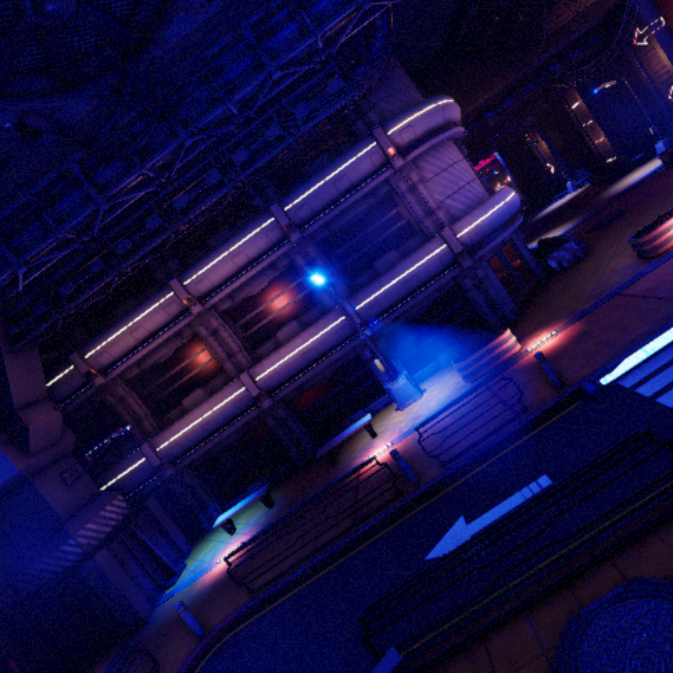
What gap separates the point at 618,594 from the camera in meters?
5.46

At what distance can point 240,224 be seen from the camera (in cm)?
1826

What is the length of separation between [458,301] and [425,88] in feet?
45.7

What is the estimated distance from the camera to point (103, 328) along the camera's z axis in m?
19.4

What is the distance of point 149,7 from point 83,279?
955 cm

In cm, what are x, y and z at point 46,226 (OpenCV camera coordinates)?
(-679, -262, 1076)

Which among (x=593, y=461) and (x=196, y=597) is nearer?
(x=593, y=461)

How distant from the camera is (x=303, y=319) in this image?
18648 mm

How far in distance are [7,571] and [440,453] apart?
1618cm

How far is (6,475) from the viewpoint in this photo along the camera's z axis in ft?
51.5

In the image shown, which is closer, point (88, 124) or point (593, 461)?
point (593, 461)

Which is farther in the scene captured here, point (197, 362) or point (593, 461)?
point (197, 362)

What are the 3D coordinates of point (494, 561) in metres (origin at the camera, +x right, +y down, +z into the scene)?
(2.23, 3.12, 6.25)

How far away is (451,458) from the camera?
11.2 m

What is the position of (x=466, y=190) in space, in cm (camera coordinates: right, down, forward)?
(544, -609, 1785)

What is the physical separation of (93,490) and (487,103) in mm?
28930

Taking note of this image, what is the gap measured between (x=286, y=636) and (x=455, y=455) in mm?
5452

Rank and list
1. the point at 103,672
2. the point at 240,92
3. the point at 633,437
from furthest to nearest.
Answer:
the point at 103,672
the point at 240,92
the point at 633,437

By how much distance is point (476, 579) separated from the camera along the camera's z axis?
765cm

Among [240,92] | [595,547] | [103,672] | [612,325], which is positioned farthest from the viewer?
[103,672]

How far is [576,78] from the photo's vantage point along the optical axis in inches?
1102

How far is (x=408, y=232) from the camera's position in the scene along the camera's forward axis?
1803 cm

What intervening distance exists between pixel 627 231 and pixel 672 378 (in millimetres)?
12640
